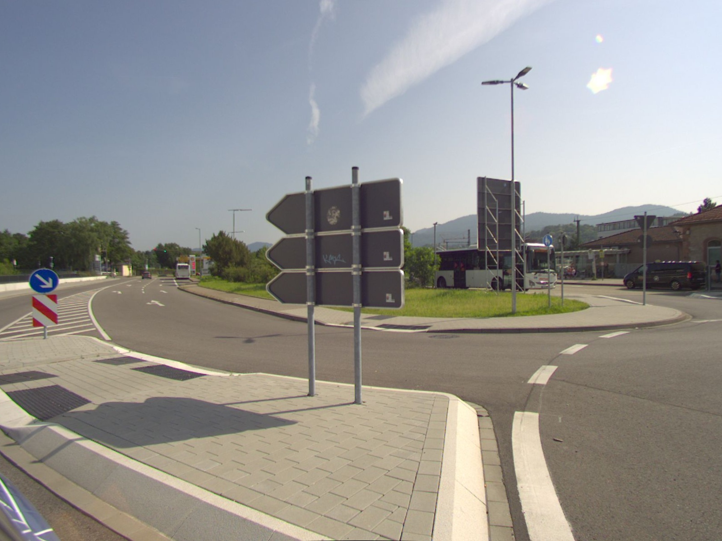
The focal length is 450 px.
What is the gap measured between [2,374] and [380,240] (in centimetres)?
705

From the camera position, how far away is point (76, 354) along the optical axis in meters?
9.01

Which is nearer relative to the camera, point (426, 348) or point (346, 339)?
point (426, 348)

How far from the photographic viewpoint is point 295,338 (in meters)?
12.8

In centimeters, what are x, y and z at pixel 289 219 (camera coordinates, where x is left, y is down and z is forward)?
(88, -61, 554)

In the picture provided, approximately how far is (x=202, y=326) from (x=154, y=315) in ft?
18.5

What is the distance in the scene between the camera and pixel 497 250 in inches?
862

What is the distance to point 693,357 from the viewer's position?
8.59 meters

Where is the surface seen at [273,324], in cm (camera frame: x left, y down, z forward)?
(334, 201, 1727)

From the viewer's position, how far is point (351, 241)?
4.95 m

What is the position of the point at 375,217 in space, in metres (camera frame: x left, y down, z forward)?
(-0.15, -0.56, 4.82)

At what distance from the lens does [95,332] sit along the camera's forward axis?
564 inches

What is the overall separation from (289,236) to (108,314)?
63.7 feet

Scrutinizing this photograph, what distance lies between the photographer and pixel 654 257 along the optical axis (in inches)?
1743

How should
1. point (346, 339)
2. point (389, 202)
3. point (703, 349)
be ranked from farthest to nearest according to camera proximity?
point (346, 339) → point (703, 349) → point (389, 202)

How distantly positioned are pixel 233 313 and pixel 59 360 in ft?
44.3

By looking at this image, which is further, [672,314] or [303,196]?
[672,314]

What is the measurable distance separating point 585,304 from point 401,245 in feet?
56.5

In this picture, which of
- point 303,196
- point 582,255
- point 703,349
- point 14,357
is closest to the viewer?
point 303,196

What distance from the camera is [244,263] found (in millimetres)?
58113

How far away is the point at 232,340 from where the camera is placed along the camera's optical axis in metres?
12.5

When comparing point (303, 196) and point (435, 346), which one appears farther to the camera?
point (435, 346)

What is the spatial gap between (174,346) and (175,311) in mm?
13042
